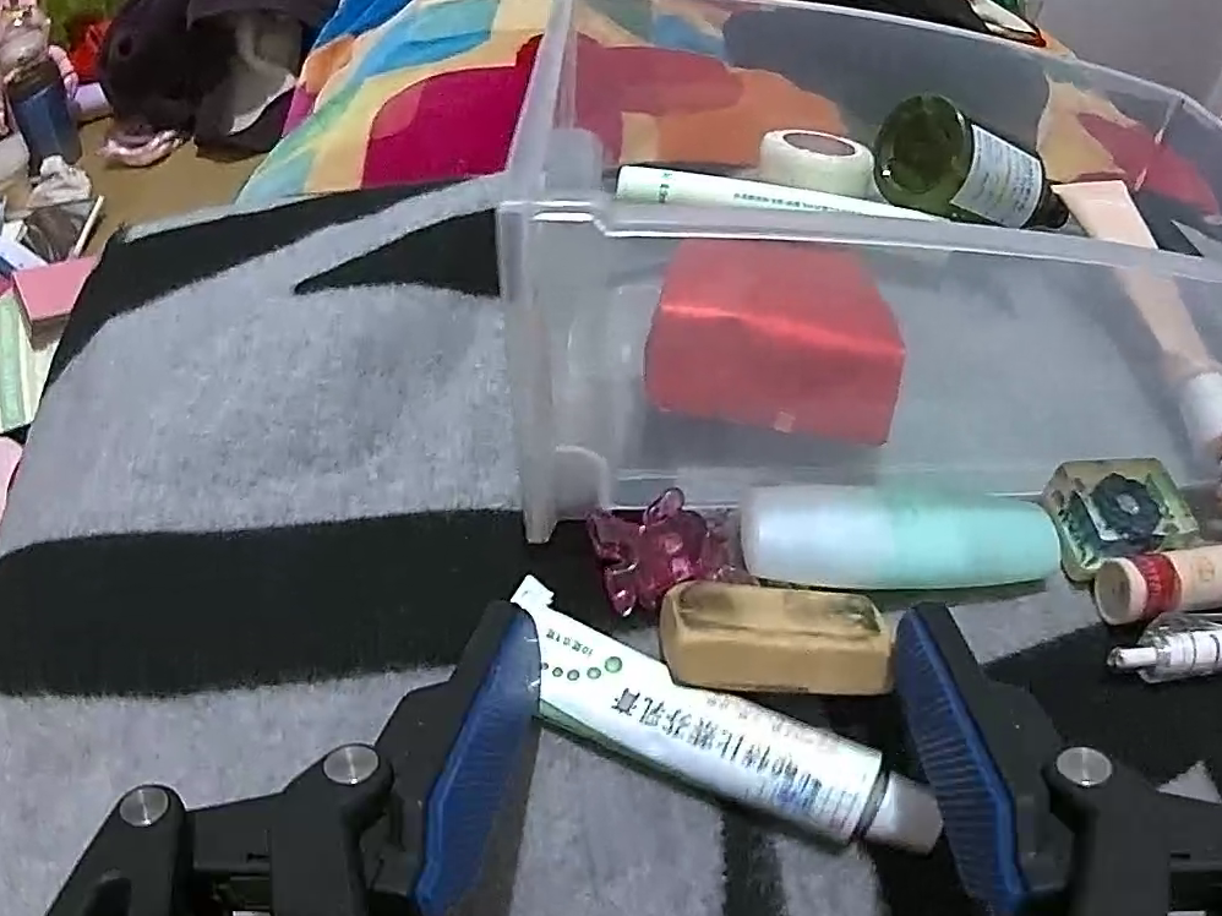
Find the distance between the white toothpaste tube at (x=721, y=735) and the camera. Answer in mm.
Roughly 114 millimetres from the viewpoint.
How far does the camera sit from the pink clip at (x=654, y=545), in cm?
Close to 14.2 centimetres.
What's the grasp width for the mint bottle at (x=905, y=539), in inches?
Close to 0.8 inches.
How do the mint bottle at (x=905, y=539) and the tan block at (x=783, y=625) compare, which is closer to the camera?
Pretty sure it's the tan block.
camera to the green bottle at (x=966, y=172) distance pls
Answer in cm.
Roughly 21.6 centimetres.
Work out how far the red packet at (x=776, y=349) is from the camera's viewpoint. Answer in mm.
Roughly 126 millimetres from the viewpoint.
